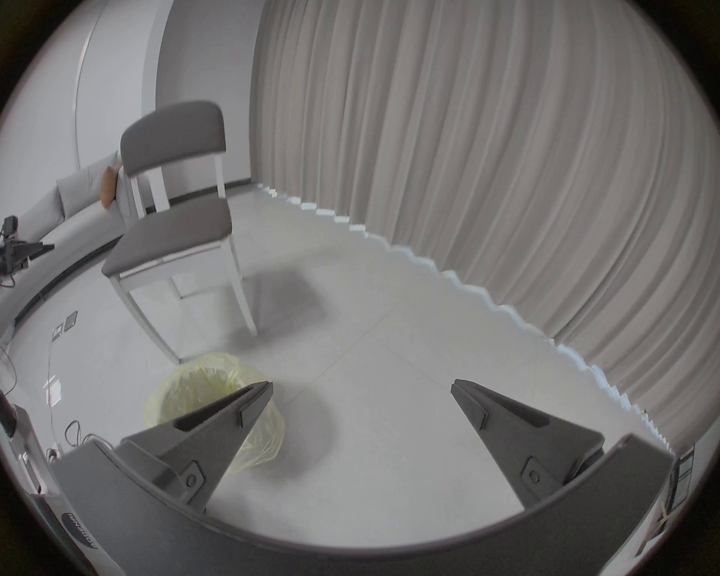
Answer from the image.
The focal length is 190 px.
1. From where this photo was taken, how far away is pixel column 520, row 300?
37.8 inches
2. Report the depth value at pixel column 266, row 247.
45.5 inches
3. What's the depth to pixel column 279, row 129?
58.4 inches
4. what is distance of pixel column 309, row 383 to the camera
23.5 inches
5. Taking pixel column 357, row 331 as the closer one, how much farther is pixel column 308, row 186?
34.3 inches
